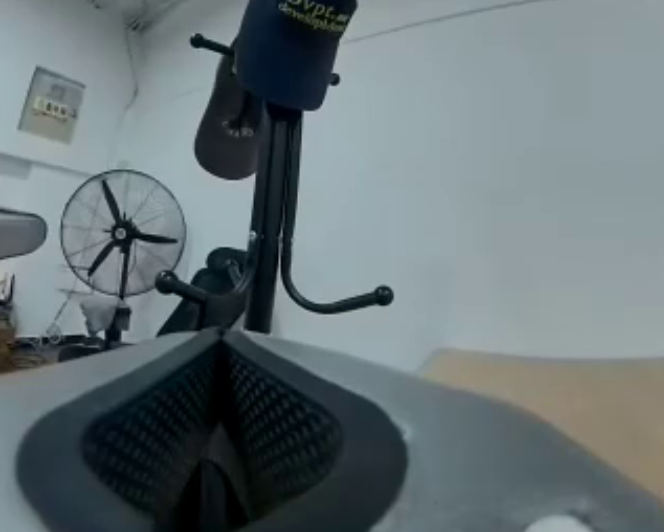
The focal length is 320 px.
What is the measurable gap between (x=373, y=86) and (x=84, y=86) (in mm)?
2209

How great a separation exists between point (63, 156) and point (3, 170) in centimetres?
48.0

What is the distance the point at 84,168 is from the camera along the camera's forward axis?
1.85 m

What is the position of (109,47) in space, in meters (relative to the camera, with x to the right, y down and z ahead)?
(-1.775, -1.790, 1.741)

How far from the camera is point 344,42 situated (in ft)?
4.46

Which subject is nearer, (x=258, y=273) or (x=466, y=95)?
(x=258, y=273)

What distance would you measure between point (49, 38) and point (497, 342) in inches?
127.27

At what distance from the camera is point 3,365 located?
1351 millimetres

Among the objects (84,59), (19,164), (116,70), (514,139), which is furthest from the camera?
(116,70)

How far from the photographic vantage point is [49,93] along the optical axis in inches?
56.14

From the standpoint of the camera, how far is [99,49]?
1665 mm

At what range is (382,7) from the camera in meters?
1.27

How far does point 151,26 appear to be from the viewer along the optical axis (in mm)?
1946

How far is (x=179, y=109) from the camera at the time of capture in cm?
180.9

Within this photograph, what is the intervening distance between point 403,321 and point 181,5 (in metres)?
2.76

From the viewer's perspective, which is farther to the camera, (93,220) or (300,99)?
(93,220)

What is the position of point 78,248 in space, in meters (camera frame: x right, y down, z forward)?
(-1.420, -0.024, 1.436)

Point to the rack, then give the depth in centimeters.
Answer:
[273, 195], 34.1 centimeters
